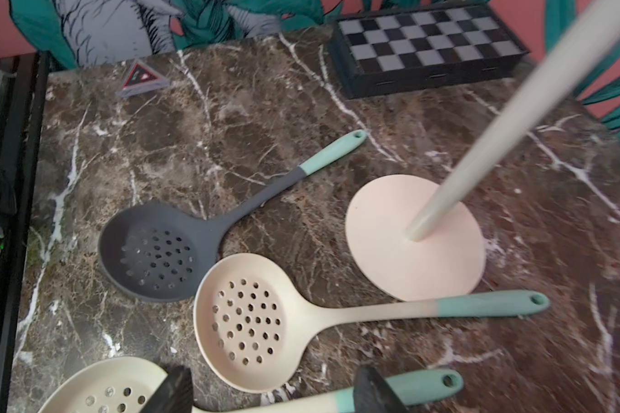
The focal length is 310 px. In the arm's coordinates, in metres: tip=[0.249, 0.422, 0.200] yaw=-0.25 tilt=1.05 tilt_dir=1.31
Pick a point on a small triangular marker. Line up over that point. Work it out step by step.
Small triangular marker: pixel (141, 77)
Where the gripper would land: (267, 405)
Error right in the image ≈ -0.181 m
Error up in the image ≈ 0.365 m
Image right, in the arm's axes = (cos(yaw), sin(yaw)) = (cos(-0.25), sin(-0.25)) = (0.969, -0.247)
Image up, in the arm's axes = (-sin(yaw), cos(yaw)) = (0.247, 0.969)
Move = error right · image right + error up · image up = -0.181 · (0.969, -0.247) + 0.365 · (0.247, 0.969) = (-0.085, 0.398) m
New position = tip + move = (0.249, 0.422) + (-0.085, 0.398) = (0.164, 0.820) m
Distance to move = √((-0.085)² + 0.398²) = 0.407 m
Lined up before moving (within 0.02 m)? 0.407 ≥ 0.02, so no
